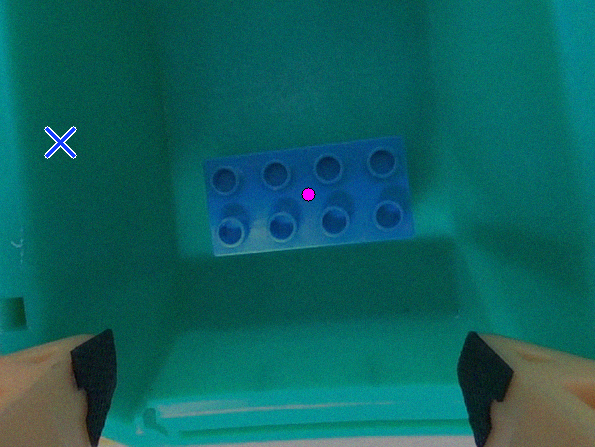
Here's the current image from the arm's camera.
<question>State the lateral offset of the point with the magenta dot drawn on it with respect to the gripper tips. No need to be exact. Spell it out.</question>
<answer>Eight millimetres to the right</answer>
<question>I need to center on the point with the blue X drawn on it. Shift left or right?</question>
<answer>Left</answer>
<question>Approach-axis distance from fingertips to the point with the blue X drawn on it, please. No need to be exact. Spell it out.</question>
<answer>Thirty-three millimetres</answer>
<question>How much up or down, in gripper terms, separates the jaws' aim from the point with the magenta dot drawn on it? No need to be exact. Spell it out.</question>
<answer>Twelve millimetres up</answer>
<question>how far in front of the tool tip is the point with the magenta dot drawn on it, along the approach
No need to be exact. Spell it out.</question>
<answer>Fifty-four millimetres</answer>
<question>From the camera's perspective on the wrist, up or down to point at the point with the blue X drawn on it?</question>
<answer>Up</answer>
